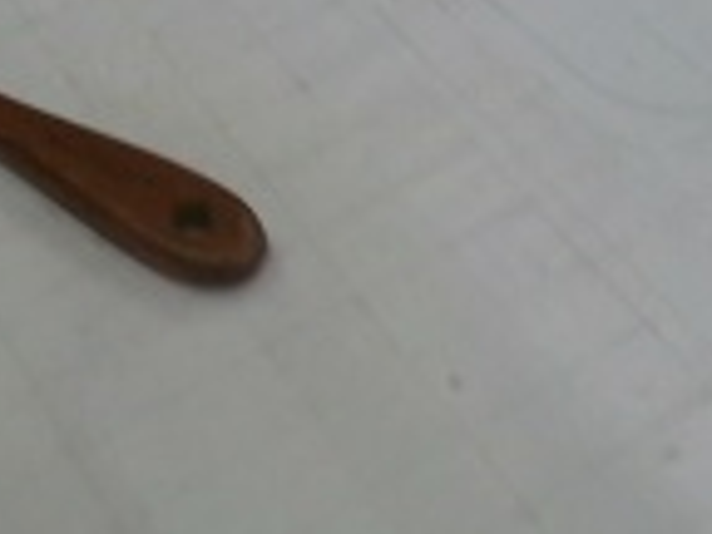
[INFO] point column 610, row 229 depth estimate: 256 mm.
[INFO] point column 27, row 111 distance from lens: 252 mm.
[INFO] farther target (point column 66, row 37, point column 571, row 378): Point column 66, row 37.
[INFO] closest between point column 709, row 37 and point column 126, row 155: Point column 126, row 155.
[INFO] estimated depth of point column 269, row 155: 263 mm.
